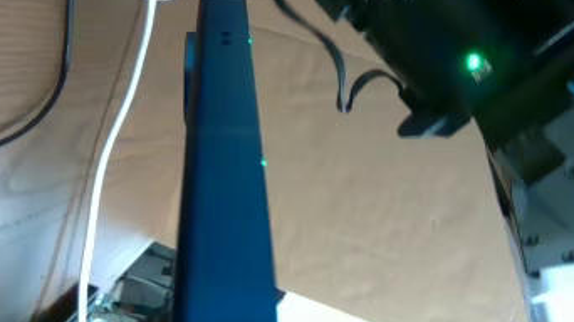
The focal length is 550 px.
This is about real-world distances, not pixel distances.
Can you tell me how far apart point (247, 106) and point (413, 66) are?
0.488 feet

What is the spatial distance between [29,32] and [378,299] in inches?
29.40

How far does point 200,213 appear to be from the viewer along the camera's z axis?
7.3cm

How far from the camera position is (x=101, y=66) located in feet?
1.474

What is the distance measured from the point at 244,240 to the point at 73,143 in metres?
0.417

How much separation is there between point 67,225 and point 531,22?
1.399 feet

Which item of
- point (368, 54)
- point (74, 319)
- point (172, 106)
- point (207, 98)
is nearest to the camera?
point (207, 98)

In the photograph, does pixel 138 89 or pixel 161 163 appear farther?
pixel 161 163

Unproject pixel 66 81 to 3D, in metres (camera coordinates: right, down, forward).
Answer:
(-0.164, -0.059, 0.387)

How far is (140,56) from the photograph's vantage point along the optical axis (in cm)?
49.7

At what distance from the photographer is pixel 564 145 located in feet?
0.703

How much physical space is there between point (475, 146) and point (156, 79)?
19.49 inches

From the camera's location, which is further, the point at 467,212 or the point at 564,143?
the point at 467,212

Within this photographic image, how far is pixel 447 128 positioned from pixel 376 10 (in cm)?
5.8

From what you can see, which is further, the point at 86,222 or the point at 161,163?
the point at 161,163

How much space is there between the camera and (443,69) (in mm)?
221

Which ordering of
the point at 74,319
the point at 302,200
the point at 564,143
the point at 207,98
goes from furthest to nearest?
the point at 302,200, the point at 74,319, the point at 564,143, the point at 207,98

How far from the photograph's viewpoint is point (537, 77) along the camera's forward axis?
0.217 metres

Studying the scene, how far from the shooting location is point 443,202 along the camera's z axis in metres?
0.880

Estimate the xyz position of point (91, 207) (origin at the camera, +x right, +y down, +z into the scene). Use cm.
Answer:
(-19.1, 4.5, 51.5)

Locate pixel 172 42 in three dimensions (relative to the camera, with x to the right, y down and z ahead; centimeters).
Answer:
(-13.8, -14.2, 63.8)

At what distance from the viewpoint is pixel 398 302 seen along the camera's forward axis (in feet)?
3.033

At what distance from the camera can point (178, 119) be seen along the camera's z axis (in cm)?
80.1
